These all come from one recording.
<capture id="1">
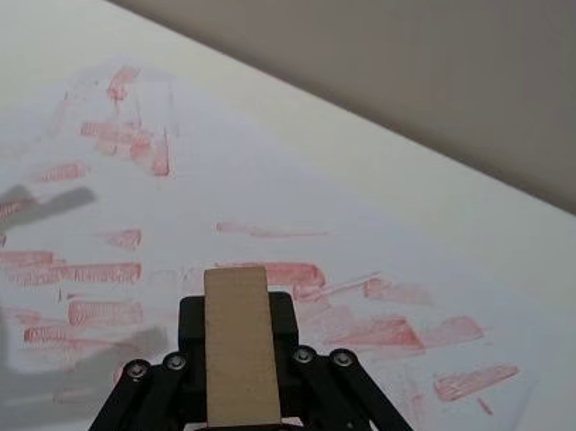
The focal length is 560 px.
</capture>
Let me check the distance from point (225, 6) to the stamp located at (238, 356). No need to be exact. Somewhere around 29 cm.
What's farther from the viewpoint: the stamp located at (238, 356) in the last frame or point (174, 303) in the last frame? Point (174, 303) in the last frame.
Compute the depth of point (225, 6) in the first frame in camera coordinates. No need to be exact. Point (225, 6) in the first frame sits about 37 cm away.
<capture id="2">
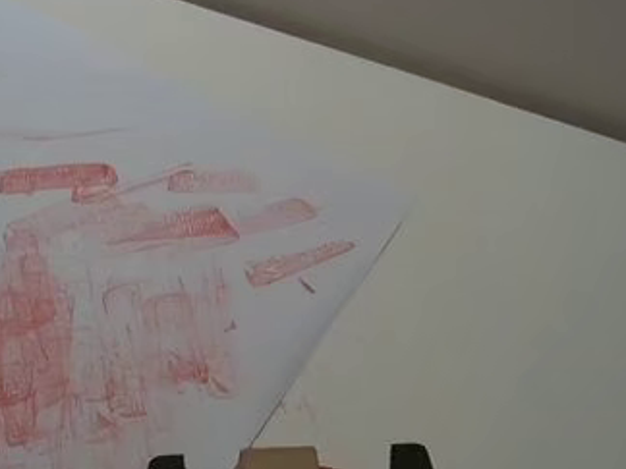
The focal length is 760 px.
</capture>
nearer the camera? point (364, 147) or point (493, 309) Going with point (493, 309).
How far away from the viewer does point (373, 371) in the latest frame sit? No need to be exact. 25 cm, roughly.
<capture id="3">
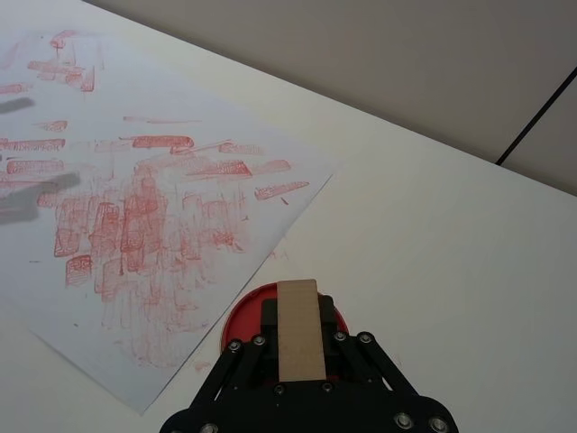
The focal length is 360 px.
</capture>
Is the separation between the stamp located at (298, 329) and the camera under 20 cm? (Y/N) Y
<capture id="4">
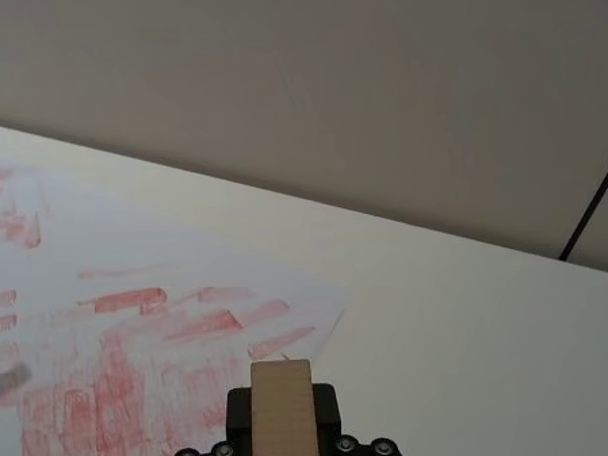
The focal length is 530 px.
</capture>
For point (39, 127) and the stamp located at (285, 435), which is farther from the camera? Point (39, 127), it's more distant.
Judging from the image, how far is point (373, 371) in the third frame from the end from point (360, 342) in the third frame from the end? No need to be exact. Around 1 cm.
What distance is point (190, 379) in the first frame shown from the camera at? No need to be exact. Maybe 14 cm.
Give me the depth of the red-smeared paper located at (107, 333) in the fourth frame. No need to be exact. Roughly 29 cm.
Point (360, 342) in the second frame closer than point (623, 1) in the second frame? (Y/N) Y
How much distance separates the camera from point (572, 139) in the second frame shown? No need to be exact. 34 cm or so.
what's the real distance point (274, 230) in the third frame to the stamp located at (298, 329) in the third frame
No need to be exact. ~10 cm
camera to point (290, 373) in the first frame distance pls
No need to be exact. Roughly 15 cm.
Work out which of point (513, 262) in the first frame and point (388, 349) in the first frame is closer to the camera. I'd say point (388, 349) in the first frame.
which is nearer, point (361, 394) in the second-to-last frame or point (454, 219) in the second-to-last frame Point (361, 394) in the second-to-last frame, by the look of it.
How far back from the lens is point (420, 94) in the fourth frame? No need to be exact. Depth: 35 cm.
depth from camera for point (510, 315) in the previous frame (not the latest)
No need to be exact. Roughly 23 cm.
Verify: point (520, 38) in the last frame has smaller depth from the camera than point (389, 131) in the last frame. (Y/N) Y
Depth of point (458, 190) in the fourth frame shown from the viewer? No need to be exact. 38 cm or so.
